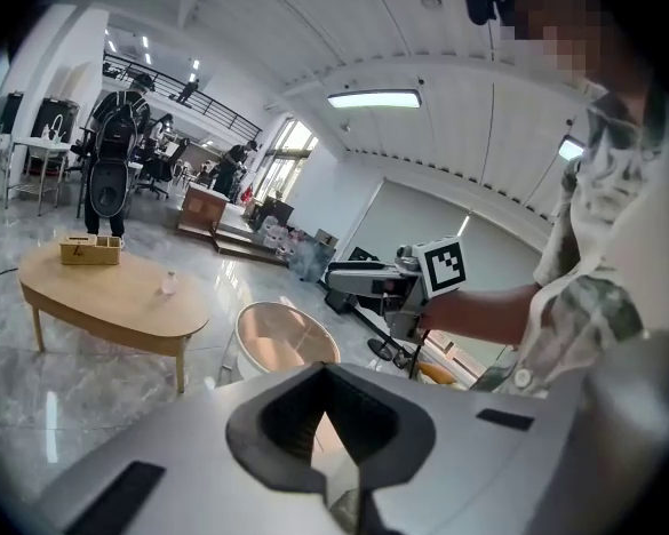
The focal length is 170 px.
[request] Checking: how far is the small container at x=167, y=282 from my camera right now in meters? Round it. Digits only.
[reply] 0.6
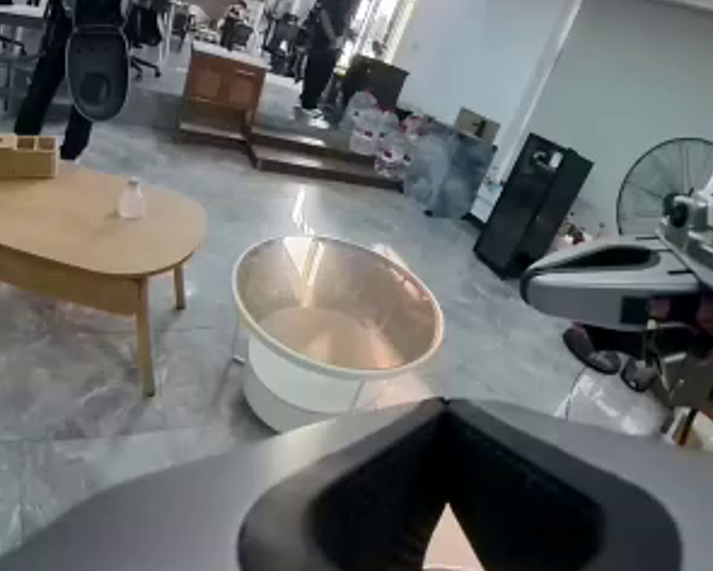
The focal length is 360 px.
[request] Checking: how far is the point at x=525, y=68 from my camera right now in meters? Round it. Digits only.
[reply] 2.7
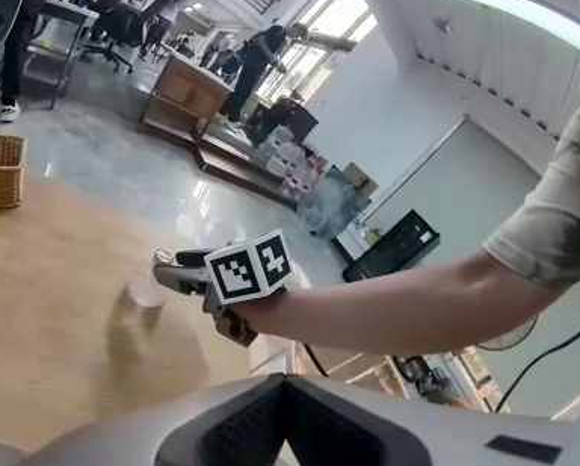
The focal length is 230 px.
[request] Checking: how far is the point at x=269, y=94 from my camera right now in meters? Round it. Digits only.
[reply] 5.1
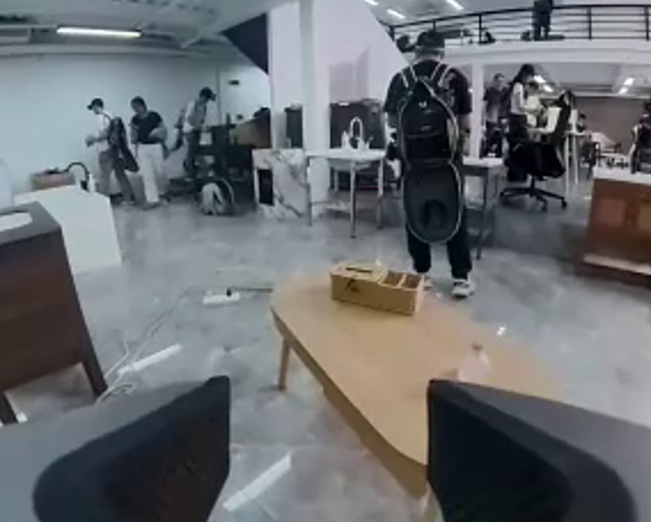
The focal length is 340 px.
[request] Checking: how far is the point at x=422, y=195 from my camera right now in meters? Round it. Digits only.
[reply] 2.0
